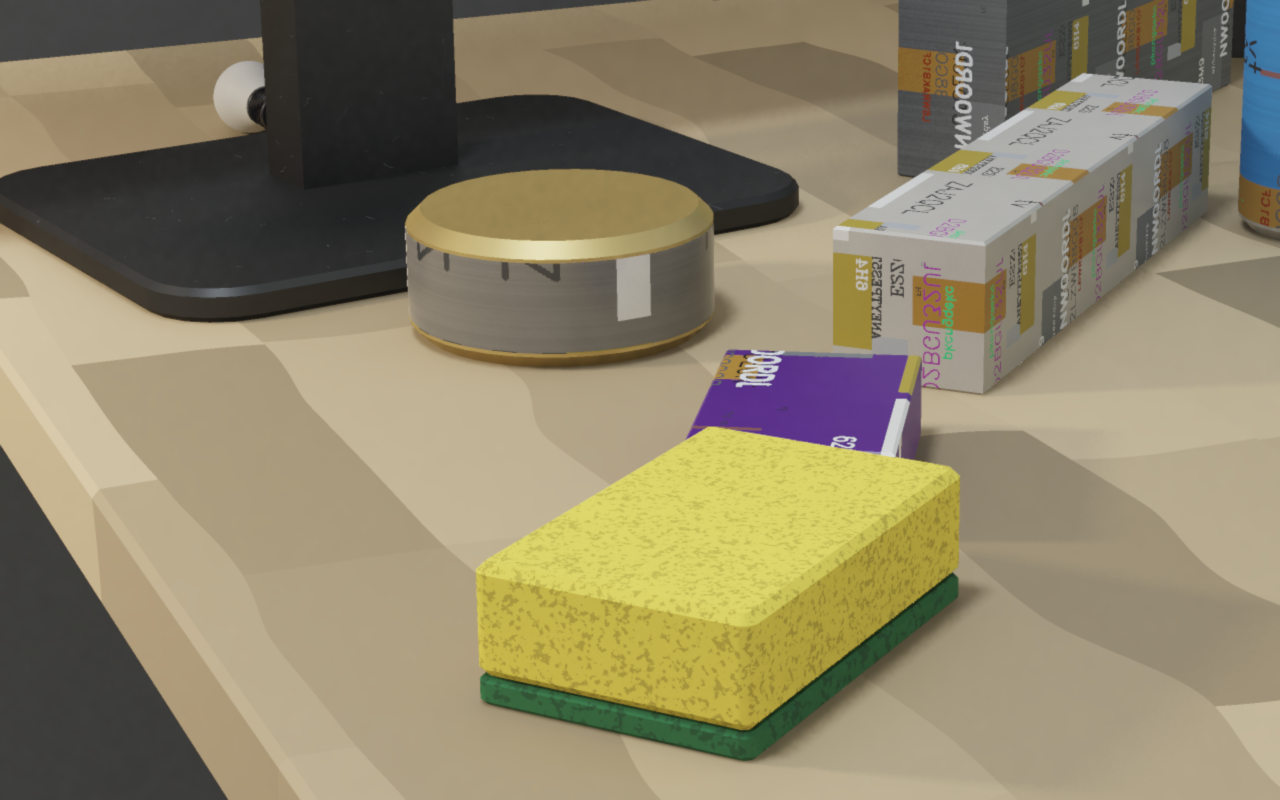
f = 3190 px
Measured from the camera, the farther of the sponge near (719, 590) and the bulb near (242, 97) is the bulb.
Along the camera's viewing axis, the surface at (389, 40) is 100 centimetres out.
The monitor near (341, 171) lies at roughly 100 centimetres from the camera.
